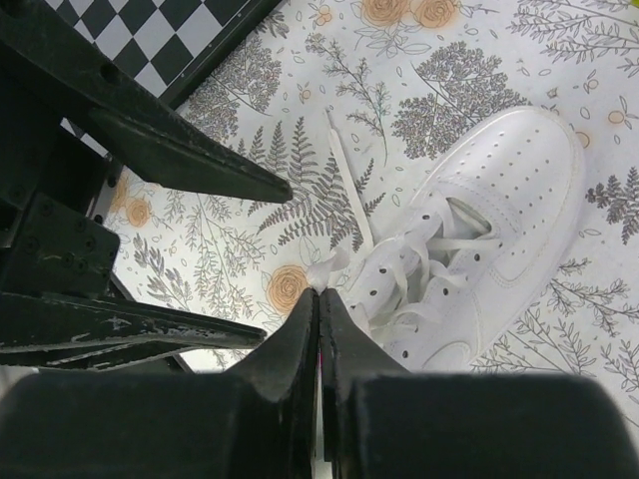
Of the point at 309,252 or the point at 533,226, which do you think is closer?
the point at 533,226

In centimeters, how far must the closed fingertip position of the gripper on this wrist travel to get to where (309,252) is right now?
19.3

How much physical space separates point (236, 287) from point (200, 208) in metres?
0.080

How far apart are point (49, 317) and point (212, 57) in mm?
301

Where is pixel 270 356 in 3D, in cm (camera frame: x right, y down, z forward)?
(-1.0, 2.4, 8.7)

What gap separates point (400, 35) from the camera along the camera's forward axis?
1.083 feet

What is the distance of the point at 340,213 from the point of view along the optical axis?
13.17 inches

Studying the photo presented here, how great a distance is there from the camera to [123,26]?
16.20 inches

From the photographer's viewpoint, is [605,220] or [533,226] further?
[605,220]

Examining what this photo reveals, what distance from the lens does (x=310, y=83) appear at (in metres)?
0.355

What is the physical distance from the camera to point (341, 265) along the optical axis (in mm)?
329

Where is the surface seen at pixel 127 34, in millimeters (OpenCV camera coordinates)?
(-182, -194, 408)

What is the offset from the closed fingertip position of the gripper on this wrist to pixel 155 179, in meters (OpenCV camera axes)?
(-0.073, -0.047, 0.042)

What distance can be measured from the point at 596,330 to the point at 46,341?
0.950 feet

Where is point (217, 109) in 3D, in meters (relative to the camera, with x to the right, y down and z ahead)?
(-0.092, -0.117, 0.387)

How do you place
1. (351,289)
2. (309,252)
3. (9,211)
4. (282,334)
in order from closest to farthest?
1. (282,334)
2. (9,211)
3. (351,289)
4. (309,252)

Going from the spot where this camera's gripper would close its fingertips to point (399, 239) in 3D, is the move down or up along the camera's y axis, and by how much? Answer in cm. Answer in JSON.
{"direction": "up", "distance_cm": 2.0}

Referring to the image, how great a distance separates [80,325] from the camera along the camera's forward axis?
0.135 metres

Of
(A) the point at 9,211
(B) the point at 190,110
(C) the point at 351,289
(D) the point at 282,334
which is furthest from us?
(B) the point at 190,110

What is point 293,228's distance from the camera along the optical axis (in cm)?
34.8

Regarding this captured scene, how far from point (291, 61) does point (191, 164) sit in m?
0.231

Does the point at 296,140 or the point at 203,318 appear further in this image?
the point at 296,140

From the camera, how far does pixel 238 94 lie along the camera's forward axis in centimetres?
38.0

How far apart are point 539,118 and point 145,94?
20.5 cm

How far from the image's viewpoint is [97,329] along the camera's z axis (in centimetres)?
13.7

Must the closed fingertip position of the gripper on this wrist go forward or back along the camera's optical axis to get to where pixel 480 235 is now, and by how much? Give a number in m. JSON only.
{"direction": "forward", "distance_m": 0.083}

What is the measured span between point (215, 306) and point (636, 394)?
0.997 feet
